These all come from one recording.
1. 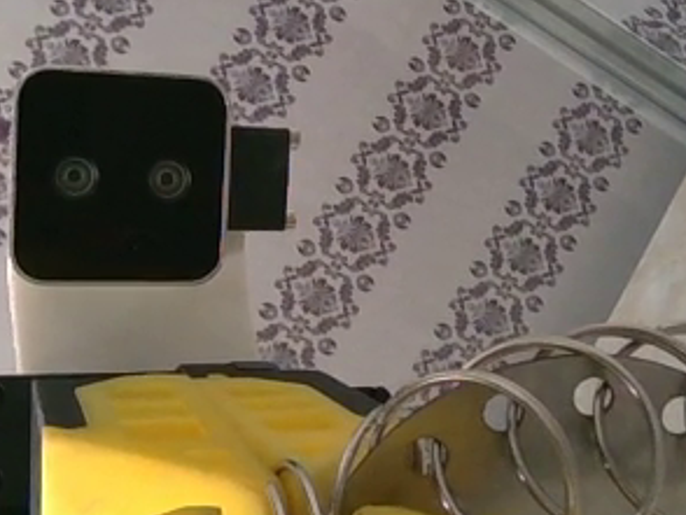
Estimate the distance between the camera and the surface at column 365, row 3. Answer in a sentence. The surface at column 365, row 3 sits about 0.759m away.
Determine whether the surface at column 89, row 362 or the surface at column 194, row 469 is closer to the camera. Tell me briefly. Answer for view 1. The surface at column 194, row 469, it seems.
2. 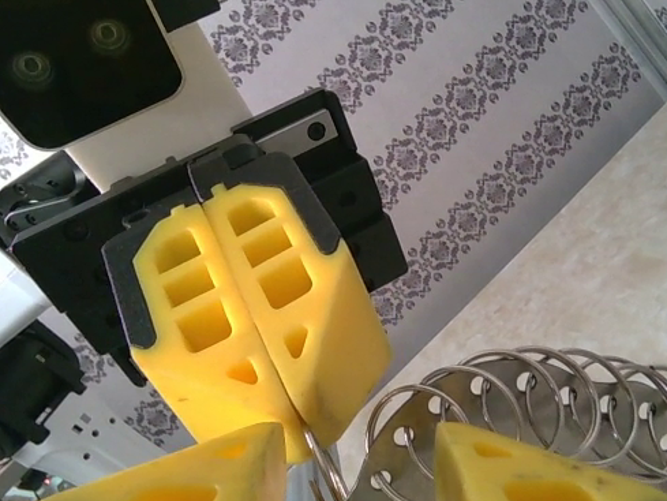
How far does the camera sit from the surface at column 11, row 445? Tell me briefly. About 0.413m from the camera.
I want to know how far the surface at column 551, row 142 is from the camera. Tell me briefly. Looks like 0.782m.
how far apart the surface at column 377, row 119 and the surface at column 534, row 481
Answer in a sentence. They're about 0.715m apart.
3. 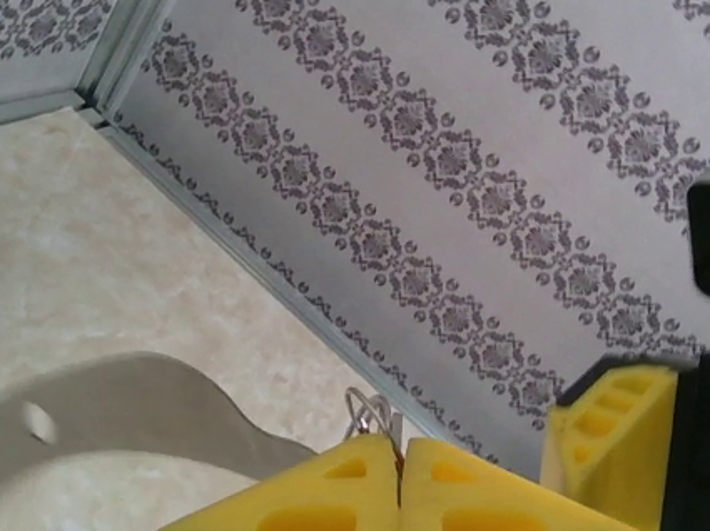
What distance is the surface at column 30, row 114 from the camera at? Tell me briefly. 0.663m from the camera.
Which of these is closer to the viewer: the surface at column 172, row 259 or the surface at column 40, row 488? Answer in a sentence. The surface at column 40, row 488 is the nearer one.
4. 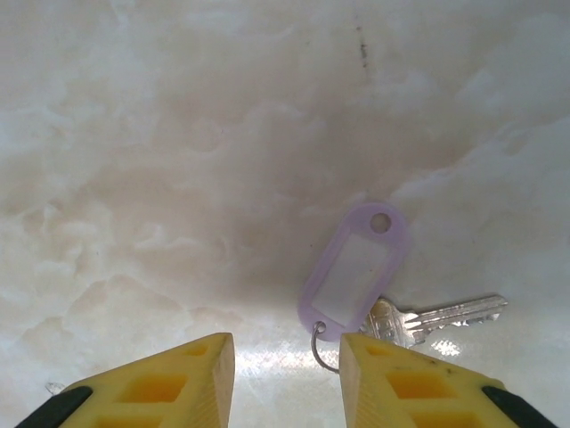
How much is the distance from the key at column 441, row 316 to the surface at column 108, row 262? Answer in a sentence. The distance is about 0.116m.
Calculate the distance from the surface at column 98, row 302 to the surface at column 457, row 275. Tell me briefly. ~0.126m
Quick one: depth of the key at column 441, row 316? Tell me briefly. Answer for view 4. Looks like 0.114m.
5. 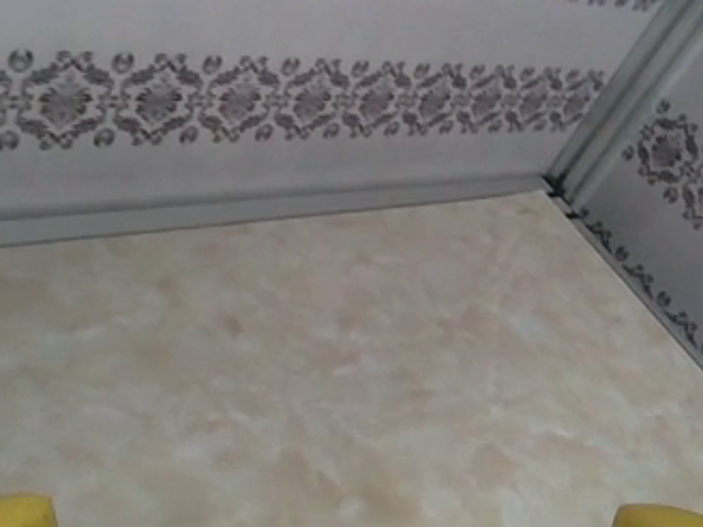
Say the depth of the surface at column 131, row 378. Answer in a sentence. I'd say 0.458m.
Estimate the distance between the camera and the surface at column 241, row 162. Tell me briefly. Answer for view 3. 0.746m, roughly.
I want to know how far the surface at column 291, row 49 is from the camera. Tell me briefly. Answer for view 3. Looks like 0.669m.
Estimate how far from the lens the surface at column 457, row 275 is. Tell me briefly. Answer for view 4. About 0.112m from the camera.
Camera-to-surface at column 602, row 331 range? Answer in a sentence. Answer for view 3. I'd estimate 0.659m.
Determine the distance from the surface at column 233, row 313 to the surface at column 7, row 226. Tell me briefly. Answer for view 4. 0.090m or so.
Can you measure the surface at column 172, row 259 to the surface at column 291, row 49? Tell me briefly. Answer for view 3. About 0.244m.
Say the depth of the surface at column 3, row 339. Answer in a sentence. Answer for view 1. The camera is 0.705m from the surface at column 3, row 339.
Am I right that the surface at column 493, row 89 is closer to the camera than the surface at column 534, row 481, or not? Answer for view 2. no
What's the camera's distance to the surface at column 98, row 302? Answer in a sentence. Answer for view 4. The surface at column 98, row 302 sits about 0.128m away.
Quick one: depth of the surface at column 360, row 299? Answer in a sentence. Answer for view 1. Its depth is about 0.759m.
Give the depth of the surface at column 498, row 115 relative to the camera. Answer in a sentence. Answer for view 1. That's 0.782m.
